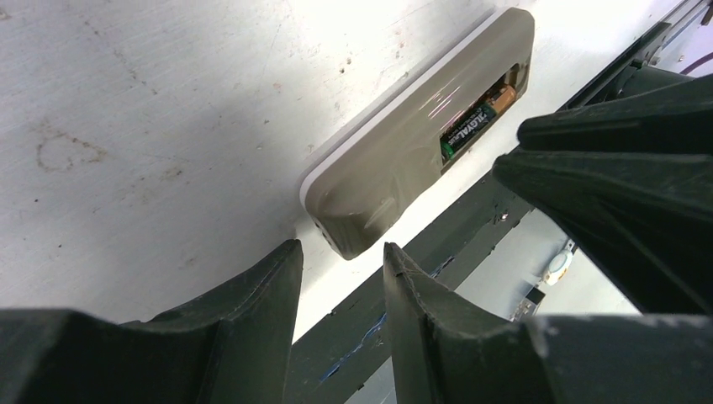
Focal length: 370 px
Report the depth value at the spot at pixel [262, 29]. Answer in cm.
approx. 9.8 cm
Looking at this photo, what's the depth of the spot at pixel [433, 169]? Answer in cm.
approx. 15.5 cm
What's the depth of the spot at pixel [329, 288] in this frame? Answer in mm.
approx. 191 mm
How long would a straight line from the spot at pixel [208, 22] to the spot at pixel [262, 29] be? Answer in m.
approx. 0.015 m
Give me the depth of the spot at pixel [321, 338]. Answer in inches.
approx. 8.4 in
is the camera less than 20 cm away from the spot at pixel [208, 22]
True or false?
true
